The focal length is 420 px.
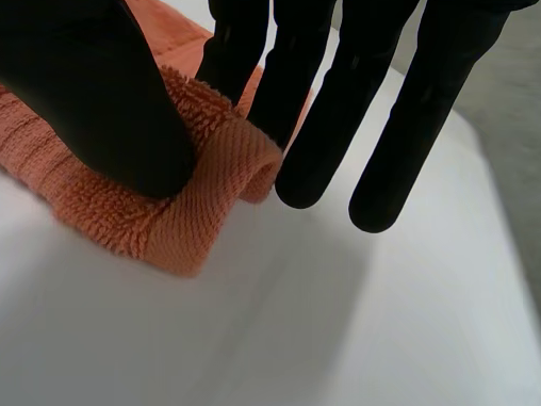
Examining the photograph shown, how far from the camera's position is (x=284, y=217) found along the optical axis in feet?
0.567

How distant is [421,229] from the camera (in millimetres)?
230

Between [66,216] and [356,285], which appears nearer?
[66,216]

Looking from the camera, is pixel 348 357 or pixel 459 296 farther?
pixel 459 296

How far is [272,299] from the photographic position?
13.6cm

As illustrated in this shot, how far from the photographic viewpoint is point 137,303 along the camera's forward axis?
4.28 inches

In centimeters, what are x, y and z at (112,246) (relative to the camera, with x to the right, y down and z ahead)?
(-4.4, 1.2, 11.4)

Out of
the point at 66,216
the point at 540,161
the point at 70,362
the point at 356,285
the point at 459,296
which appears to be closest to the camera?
the point at 70,362

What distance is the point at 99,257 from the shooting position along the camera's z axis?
113 millimetres

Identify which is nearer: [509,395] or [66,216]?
[66,216]

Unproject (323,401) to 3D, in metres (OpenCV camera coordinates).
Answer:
(0.015, 0.056, 0.117)

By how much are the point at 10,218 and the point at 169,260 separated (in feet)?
0.144

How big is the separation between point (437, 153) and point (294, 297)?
26.0cm

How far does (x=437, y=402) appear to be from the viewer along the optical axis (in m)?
0.141

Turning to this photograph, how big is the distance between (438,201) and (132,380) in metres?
0.230

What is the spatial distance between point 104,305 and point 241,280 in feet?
0.149

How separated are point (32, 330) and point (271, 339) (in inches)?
2.54

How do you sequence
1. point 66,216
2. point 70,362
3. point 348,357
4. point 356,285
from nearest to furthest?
point 70,362 < point 66,216 < point 348,357 < point 356,285

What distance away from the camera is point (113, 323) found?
0.332 ft

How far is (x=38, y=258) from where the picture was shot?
0.104 m

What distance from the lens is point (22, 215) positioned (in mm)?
110

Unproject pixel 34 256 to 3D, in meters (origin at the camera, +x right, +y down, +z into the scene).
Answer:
(-0.061, 0.014, 0.104)

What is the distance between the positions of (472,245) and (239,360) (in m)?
0.187
